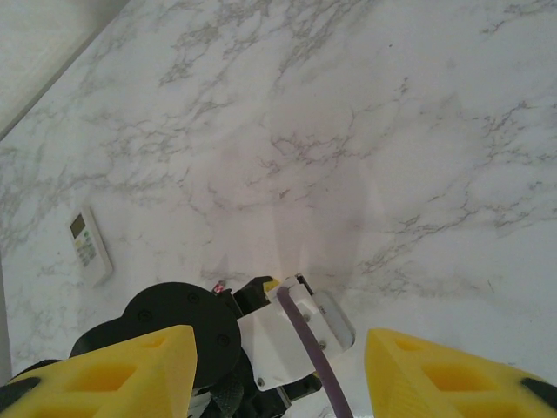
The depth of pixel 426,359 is 2.8 inches.
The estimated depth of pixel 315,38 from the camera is 13.9 inches.
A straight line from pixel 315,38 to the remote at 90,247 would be 17.0 inches long.
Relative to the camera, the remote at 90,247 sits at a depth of 20.3 inches.
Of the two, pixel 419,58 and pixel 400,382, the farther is pixel 419,58.
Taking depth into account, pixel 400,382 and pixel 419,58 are 11.9 inches apart.
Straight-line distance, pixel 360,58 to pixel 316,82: 1.9 inches.
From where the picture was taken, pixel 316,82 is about 13.8 inches away.
